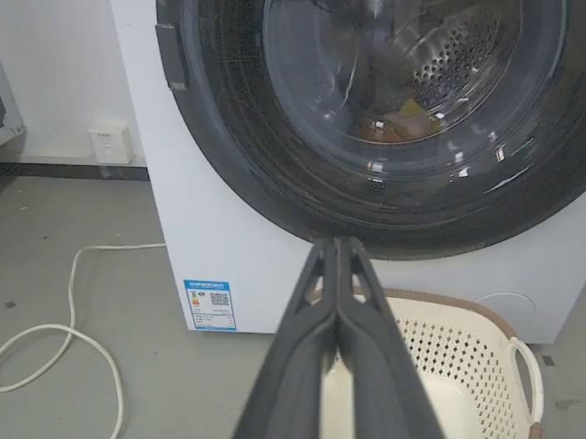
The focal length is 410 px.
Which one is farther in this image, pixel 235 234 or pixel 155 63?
pixel 235 234

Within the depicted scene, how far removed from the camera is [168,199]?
21.91 inches

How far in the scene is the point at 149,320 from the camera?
769 mm

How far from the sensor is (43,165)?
1248 mm

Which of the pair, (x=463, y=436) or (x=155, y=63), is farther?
(x=463, y=436)

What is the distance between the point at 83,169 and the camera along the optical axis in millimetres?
1240

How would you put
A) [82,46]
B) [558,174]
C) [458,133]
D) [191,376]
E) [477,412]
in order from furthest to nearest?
1. [82,46]
2. [191,376]
3. [477,412]
4. [458,133]
5. [558,174]

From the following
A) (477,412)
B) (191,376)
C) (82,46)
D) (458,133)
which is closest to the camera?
(458,133)

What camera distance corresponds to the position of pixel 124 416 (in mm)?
614

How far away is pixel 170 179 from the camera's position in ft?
1.766

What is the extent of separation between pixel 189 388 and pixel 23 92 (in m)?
0.936

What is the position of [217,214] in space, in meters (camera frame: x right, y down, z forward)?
(-0.098, -0.006, 0.560)

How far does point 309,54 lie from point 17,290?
0.767 m

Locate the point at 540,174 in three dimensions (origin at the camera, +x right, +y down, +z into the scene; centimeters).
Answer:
(27.6, -5.1, 42.5)

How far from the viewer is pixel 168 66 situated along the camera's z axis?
425 mm

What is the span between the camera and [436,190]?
473mm

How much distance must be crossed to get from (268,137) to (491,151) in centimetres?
26.0

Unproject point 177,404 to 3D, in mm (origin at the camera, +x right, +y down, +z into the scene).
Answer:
(-169, 275, 623)

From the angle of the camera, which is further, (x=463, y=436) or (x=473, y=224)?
(x=463, y=436)

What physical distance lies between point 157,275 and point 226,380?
31.0 cm

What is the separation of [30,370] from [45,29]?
0.788 metres

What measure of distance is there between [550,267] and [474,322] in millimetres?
135

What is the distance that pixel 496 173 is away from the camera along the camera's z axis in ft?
1.453
